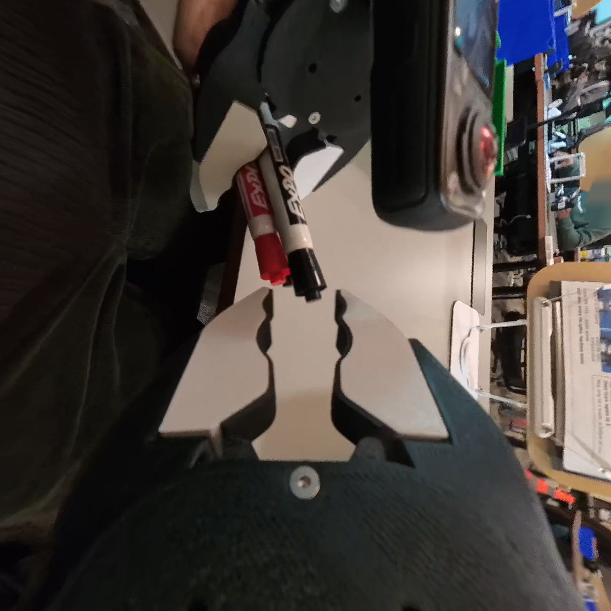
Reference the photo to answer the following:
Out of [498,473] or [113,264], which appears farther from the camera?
[113,264]

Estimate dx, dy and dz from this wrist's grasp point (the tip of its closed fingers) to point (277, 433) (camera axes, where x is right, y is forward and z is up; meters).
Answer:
(-0.025, 0.086, -0.123)

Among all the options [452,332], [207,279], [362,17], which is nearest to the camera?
[362,17]

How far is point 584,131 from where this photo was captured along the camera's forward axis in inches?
64.69

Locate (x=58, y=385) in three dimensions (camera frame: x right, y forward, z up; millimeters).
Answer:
(-169, 175, -55)

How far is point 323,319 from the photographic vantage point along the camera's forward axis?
27.6 centimetres

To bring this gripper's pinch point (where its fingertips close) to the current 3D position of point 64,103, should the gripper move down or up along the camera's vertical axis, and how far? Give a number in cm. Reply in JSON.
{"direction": "up", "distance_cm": 10.6}

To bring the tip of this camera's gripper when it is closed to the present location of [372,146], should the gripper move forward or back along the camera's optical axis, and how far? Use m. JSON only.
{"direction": "back", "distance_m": 0.064}

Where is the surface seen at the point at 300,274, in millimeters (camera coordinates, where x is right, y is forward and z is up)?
(-3, 136, 16)

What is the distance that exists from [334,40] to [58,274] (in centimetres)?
18.9

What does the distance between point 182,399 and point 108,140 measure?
0.232 metres

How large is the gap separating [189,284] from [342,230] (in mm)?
182

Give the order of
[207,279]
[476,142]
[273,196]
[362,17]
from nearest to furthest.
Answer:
[476,142] → [362,17] → [273,196] → [207,279]

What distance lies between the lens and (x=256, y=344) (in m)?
0.090

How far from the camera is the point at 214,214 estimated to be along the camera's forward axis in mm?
278

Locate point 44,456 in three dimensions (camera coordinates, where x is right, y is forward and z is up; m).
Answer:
(-0.181, 0.178, -0.104)

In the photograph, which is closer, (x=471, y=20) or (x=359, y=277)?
(x=471, y=20)

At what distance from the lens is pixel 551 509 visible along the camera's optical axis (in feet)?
10.320

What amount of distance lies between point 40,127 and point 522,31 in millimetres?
916

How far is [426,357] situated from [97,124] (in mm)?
249

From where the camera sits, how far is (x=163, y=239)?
10.08 inches

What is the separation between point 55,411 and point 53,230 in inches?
4.84

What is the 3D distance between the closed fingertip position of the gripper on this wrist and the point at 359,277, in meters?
0.190

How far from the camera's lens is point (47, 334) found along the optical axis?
165mm

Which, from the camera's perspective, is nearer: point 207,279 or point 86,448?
point 86,448

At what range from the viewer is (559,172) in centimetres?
165.3

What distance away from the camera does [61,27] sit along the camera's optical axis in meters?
0.146
